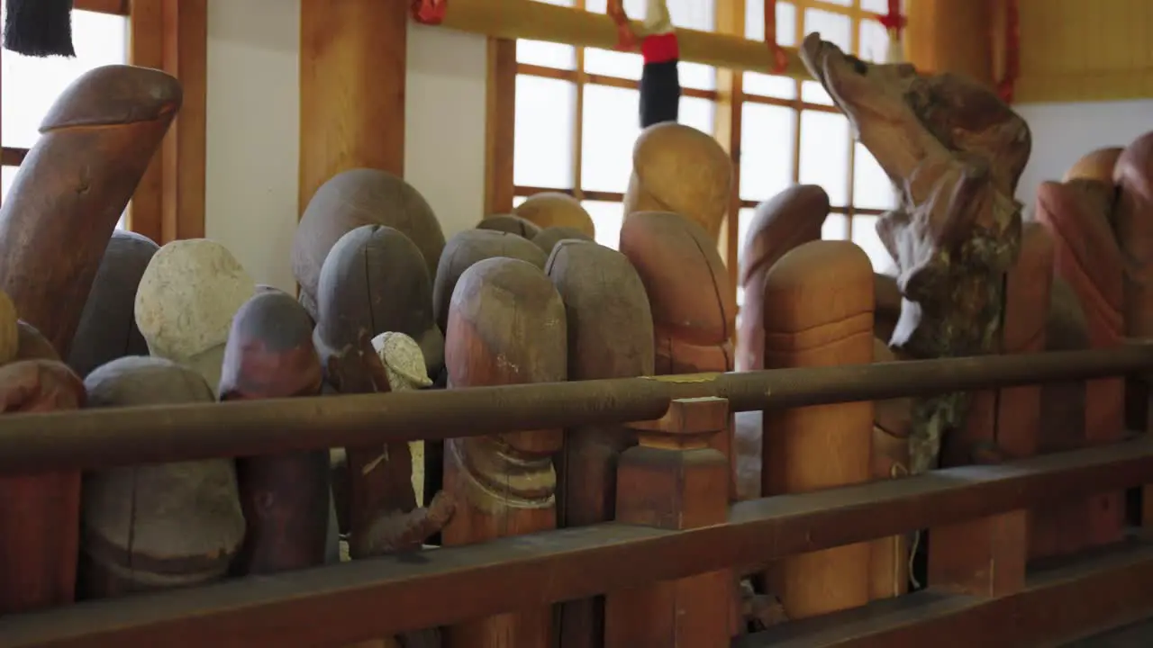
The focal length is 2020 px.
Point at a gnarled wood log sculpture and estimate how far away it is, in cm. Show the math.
Position in the image: (939, 210)
Endpoints: (908, 65), (963, 425)
Apparent size = √((963 - 908)² + (425 - 65)²) = 364 px
Physical size ≈ 66.8 cm
Depth = focal length × physical size / apparent size = 2020 × 66.8 / 364 = 370.7 cm
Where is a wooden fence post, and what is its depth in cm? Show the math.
Position in the image: (674, 504)
Endpoints: (664, 647), (685, 400)
Apparent size = √((685 - 664)² + (647 - 400)²) = 248 px
Physical size ≈ 37.6 cm
Depth = focal length × physical size / apparent size = 2020 × 37.6 / 248 = 306.3 cm
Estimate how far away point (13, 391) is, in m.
2.554
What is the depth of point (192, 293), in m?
3.004
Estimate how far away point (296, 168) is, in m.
4.614
